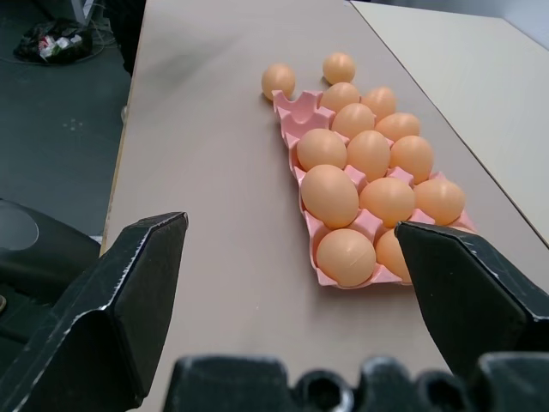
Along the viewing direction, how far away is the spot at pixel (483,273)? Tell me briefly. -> Somewhere near 6.5 cm.
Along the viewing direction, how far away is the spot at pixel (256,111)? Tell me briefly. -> Somewhere near 37.9 cm.
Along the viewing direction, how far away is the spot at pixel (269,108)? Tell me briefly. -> Somewhere near 38.7 cm.
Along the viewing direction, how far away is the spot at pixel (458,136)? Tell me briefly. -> Somewhere near 40.2 cm.
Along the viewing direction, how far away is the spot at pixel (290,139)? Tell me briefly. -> Somewhere near 30.0 cm.
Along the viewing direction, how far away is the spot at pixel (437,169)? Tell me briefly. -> Somewhere near 35.7 cm.
